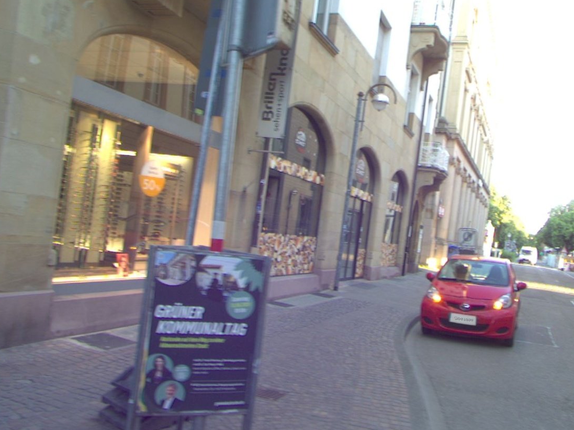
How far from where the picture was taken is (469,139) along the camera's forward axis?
1352 inches

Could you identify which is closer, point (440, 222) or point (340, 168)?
point (340, 168)

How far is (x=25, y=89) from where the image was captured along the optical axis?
193 inches

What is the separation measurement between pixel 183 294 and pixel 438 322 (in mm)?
4126

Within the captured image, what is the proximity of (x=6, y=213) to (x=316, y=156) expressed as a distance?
8.08 meters

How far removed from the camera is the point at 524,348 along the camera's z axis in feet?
27.2

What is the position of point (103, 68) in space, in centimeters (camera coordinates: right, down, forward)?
(-290, -226, 876)

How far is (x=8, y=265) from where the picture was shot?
492cm

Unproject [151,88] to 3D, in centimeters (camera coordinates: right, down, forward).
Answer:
(-229, -209, 928)

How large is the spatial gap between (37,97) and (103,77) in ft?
15.1

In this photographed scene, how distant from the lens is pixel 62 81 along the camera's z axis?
524 centimetres

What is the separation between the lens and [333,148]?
11.8 m

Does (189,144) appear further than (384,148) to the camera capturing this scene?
No

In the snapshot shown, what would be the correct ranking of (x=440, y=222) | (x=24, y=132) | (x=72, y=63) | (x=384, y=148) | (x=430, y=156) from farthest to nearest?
1. (x=440, y=222)
2. (x=430, y=156)
3. (x=384, y=148)
4. (x=72, y=63)
5. (x=24, y=132)

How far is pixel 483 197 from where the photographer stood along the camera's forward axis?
49.6 metres

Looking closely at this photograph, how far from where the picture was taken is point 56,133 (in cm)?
523

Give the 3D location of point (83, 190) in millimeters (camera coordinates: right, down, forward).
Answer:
(-2324, -260, 6307)

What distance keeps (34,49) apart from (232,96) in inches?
111

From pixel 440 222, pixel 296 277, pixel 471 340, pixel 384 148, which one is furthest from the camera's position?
pixel 440 222

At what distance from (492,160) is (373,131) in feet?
144

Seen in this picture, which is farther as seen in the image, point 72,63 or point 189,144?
point 189,144

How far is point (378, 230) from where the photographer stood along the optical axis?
1587cm

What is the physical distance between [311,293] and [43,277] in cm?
682
